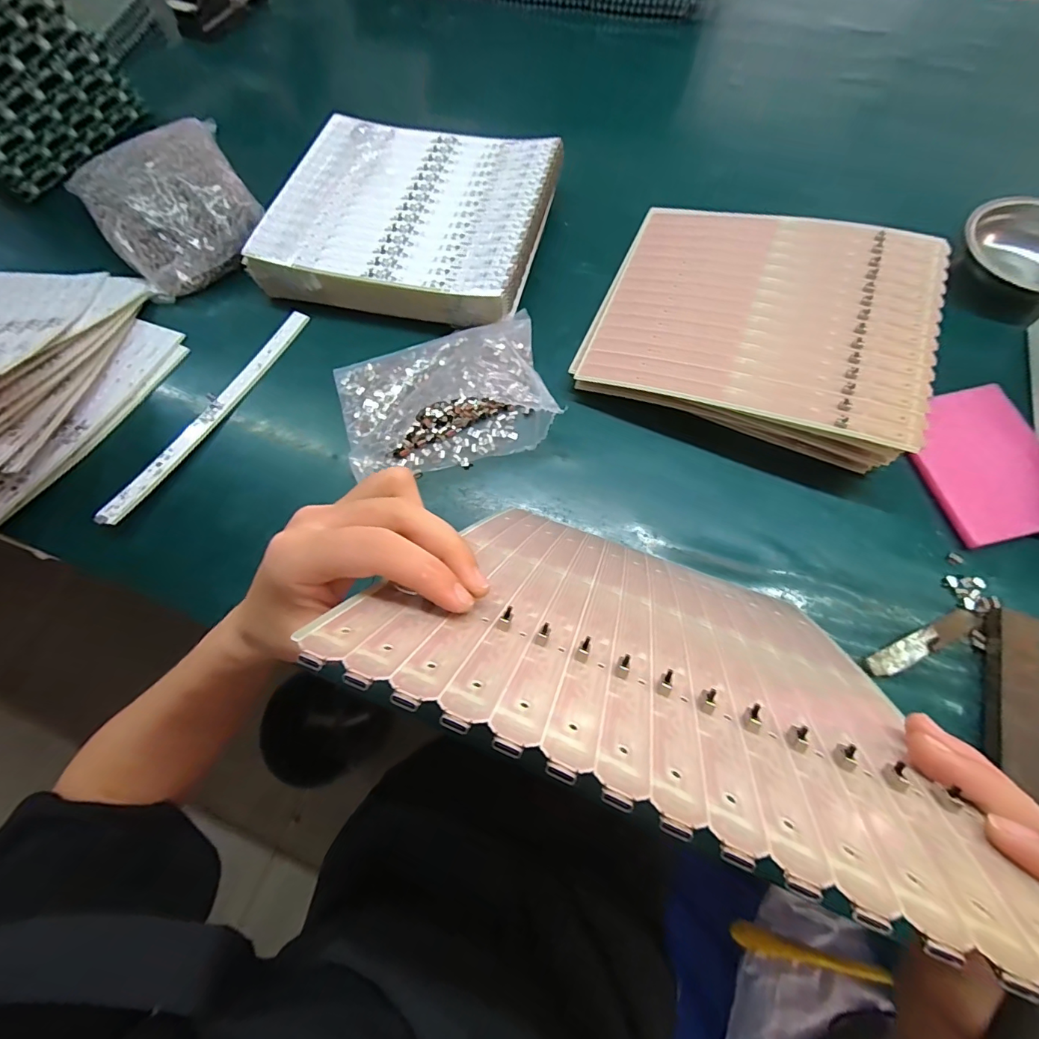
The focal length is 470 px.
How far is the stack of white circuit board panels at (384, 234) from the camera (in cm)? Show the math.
Edge pixels: (269, 205), (537, 248)
Real size ≈ 30.5 cm
Size in the image = √((537 − 269)² + (248 − 205)²) = 271 px
Depth = focal length × real size ÷ size in the image = 470 × 30.5 ÷ 271 = 52.9 cm
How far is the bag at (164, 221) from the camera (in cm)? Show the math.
Edge pixels: (129, 138), (214, 282)
Real size ≈ 19.8 cm
Size in the image = √((214 − 129)² + (282 − 138)²) = 167 px
Depth = focal length × real size ÷ size in the image = 470 × 19.8 ÷ 167 = 55.7 cm
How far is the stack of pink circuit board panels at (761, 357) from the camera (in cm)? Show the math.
Edge pixels: (608, 290), (936, 364)
Real size ≈ 32.7 cm
Size in the image = √((936 − 608)² + (364 − 290)²) = 336 px
Depth = focal length × real size ÷ size in the image = 470 × 32.7 ÷ 336 = 45.7 cm
